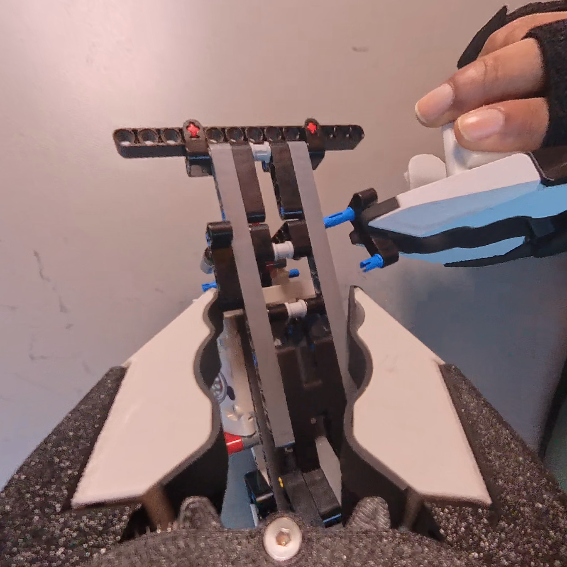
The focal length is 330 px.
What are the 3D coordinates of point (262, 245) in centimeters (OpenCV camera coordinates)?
(-0.8, -1.3, 13.1)

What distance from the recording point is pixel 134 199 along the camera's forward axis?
0.190 metres

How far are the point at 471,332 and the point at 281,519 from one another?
23.8 cm

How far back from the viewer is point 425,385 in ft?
0.272

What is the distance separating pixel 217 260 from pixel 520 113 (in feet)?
0.423

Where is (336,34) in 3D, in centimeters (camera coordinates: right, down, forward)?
(3.6, -16.3, 24.9)

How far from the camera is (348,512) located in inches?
4.18

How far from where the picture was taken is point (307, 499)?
10.9cm

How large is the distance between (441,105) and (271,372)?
0.442ft

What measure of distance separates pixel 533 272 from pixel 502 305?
0.045m

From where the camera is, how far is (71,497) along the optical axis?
57 millimetres

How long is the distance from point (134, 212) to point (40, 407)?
10.9 centimetres

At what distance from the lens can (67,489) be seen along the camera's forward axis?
5.9 cm

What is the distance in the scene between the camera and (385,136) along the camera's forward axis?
0.813ft

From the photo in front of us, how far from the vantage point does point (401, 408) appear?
76 mm

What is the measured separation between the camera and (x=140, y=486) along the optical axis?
0.059 metres

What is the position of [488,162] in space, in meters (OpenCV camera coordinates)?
(0.084, -0.048, 0.143)
